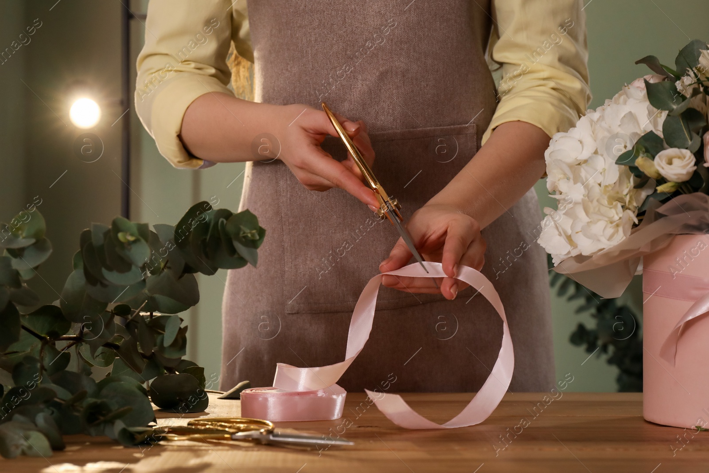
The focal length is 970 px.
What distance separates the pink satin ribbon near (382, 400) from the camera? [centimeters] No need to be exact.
85 cm
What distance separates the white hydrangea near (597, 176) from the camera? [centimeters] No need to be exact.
84 cm
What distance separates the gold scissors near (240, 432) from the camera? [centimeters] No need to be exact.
78 cm
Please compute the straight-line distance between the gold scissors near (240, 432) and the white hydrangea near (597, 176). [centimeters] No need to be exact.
37 cm
